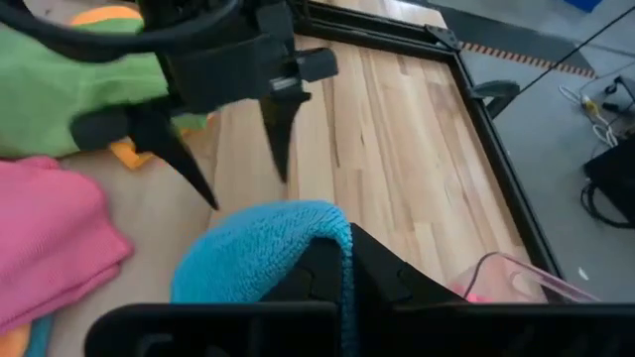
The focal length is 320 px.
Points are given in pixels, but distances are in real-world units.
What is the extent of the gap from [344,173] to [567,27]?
11.951 ft

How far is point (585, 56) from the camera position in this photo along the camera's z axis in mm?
2656

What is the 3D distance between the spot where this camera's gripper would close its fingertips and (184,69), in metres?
0.113

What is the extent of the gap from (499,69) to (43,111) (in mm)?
2577

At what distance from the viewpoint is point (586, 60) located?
268.2 centimetres

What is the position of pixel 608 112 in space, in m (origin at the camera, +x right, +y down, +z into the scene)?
(2.059, -0.477, 2.249)

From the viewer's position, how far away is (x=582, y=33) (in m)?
2.930

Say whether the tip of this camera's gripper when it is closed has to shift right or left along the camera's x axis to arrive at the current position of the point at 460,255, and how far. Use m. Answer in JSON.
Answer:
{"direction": "right", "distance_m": 0.155}

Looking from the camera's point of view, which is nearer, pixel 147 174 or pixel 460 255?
pixel 147 174

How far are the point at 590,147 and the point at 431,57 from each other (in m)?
2.087

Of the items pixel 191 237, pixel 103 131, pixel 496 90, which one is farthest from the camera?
pixel 496 90

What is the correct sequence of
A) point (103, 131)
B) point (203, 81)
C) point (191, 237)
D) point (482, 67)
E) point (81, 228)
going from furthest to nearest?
1. point (482, 67)
2. point (191, 237)
3. point (81, 228)
4. point (103, 131)
5. point (203, 81)

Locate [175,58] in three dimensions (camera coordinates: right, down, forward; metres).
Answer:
(-0.067, -0.058, 0.151)

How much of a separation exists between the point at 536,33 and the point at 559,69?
434 mm

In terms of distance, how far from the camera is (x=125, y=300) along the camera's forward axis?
26.2 centimetres

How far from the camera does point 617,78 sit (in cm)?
240.1

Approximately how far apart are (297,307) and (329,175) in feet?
1.137

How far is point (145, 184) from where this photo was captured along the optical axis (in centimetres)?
31.6

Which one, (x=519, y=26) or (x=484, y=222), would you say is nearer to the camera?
(x=484, y=222)

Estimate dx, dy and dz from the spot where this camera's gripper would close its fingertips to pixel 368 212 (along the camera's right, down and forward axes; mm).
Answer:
(48, 19, 258)

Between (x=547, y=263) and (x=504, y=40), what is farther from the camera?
(x=504, y=40)

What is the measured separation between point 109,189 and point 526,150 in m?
2.071

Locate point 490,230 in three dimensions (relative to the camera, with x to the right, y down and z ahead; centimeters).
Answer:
(21.8, 6.4, 40.2)

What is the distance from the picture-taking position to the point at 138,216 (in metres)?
0.298

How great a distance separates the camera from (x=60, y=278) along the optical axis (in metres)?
0.232

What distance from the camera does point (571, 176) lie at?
70.93 inches

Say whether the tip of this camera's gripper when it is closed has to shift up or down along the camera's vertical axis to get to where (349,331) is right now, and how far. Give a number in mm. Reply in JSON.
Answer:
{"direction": "down", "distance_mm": 20}
